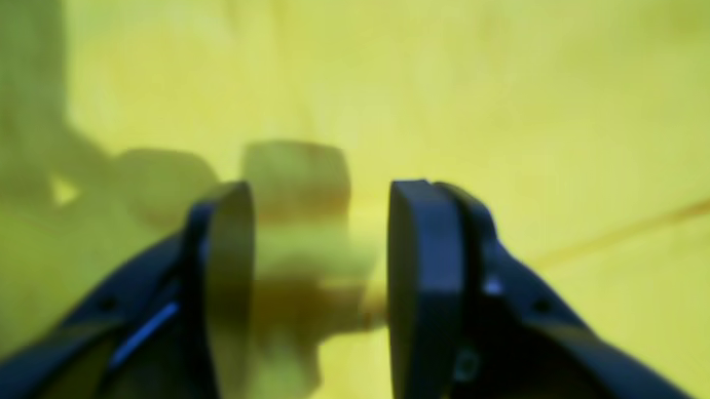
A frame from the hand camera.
Depth estimate for point (x=110, y=123), please. I need it in metres. Number only. -> 0.140
How much distance lies between point (x=590, y=213) and point (x=344, y=136), point to point (metres)? Number only. -> 0.082
How far is point (x=590, y=213) from me, looking through this camera (metres)? Number only. -> 0.177
